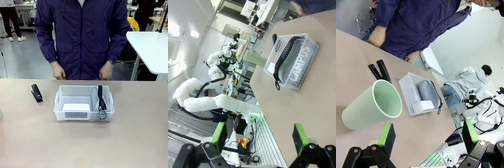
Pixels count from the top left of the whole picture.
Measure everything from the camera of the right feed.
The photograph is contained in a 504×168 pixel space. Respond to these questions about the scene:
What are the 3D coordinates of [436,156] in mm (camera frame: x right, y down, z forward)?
(131, 569, 872)

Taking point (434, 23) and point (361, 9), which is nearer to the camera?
point (434, 23)

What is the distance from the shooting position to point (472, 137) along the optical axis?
0.330 feet

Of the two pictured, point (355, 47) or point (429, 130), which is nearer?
point (355, 47)

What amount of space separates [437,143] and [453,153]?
385mm

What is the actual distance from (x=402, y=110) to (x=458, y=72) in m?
2.92

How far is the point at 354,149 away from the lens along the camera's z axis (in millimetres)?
87

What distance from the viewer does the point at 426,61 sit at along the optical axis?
4.502ft

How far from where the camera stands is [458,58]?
3235mm

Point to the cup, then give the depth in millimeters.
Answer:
(374, 106), 226 millimeters

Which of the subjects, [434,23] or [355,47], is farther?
[434,23]

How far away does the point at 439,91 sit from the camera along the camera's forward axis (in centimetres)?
117.4

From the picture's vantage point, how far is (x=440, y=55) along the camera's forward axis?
9.738 ft

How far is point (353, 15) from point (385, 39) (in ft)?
5.85

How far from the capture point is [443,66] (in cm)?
340.3

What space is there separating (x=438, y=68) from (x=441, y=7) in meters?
1.11

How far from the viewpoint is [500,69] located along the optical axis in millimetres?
2677

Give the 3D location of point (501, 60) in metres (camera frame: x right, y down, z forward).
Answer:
(2.047, -0.599, 2.684)
